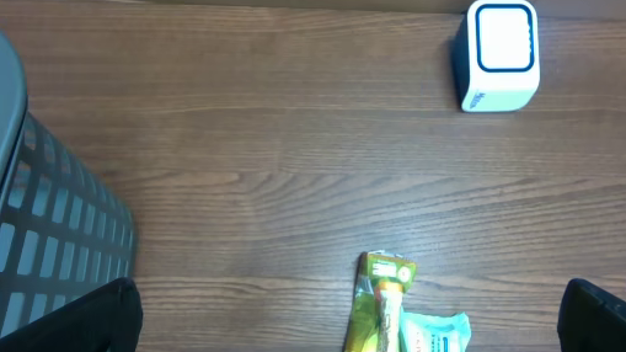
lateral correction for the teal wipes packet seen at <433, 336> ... 9.1 centimetres to the right
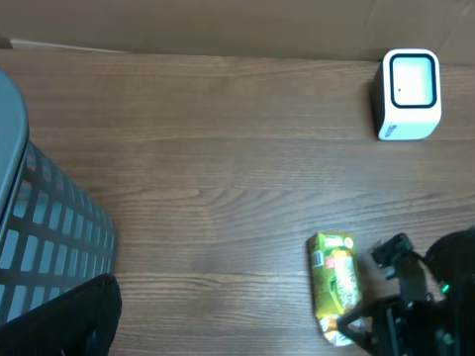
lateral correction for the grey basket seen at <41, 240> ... 19.8 centimetres to the left
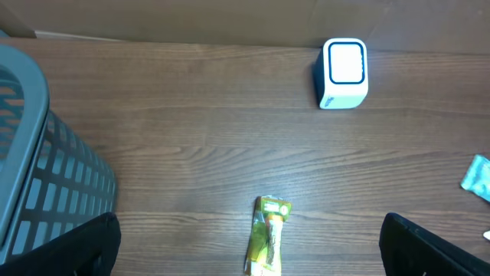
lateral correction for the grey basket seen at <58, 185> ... 19.8 centimetres to the left
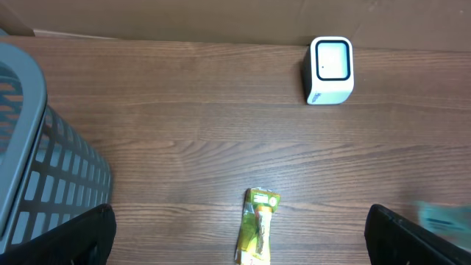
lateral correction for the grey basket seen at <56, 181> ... 19.8 centimetres to the left
